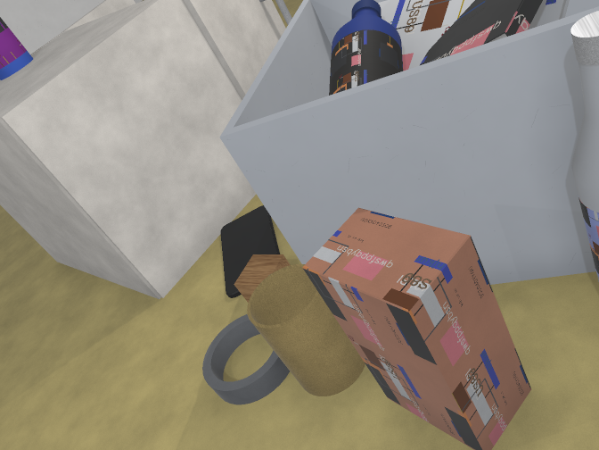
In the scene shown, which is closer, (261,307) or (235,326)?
(261,307)

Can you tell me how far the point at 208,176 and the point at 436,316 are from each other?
512 mm

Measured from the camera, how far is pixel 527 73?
363mm

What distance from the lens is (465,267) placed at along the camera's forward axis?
1.077 feet

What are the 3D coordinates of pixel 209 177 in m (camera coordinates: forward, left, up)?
(0.774, 0.127, 0.067)

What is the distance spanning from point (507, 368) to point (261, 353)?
0.267 m

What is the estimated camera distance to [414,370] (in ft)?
1.204

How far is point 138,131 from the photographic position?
69.3cm

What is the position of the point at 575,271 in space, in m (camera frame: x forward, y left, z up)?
(0.468, -0.233, -0.040)

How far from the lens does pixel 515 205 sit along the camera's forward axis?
437 mm

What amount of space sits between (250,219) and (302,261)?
24.4cm

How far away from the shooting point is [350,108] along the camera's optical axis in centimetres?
41.4

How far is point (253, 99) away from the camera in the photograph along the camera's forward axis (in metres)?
0.503

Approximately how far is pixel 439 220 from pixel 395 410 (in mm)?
161

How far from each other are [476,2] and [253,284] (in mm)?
350

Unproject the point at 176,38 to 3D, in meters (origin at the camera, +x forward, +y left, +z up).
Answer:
(0.718, 0.160, 0.242)

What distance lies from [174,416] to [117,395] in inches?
4.18

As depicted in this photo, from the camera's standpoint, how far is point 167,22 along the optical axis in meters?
0.706

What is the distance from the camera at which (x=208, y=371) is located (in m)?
0.554
